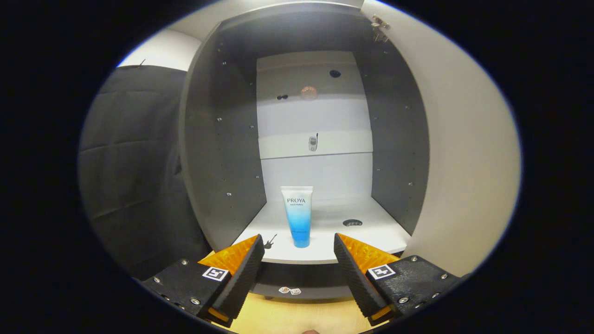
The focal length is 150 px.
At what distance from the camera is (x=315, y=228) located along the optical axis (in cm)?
30.1

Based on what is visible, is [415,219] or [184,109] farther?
[415,219]

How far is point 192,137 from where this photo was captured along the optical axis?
0.576ft

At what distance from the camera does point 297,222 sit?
22.4 cm

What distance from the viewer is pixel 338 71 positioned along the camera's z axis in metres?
0.373

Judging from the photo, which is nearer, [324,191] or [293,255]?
[293,255]

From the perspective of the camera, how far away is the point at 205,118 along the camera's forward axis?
20.1 centimetres

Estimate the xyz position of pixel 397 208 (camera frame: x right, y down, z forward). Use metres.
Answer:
(0.213, 0.088, 0.279)

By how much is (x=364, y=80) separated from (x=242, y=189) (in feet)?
1.633

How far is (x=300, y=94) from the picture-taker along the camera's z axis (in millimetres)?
403

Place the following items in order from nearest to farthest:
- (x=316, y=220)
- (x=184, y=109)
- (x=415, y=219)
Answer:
(x=184, y=109) < (x=415, y=219) < (x=316, y=220)

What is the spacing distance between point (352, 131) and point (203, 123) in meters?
0.376

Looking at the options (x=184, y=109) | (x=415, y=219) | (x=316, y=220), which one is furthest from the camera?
(x=316, y=220)

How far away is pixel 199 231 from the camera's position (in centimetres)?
71.3

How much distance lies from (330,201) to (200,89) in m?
0.450

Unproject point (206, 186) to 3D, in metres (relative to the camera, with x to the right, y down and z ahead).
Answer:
(-0.148, 0.024, 0.206)

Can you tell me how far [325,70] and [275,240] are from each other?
55.5 cm

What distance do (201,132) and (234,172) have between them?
0.128m

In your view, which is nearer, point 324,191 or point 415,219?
point 415,219

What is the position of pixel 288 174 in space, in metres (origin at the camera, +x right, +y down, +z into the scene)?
(-0.038, 0.004, 0.454)

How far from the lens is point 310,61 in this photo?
1.221 feet

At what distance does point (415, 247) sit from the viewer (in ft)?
0.523

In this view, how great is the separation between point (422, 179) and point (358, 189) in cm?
25.7
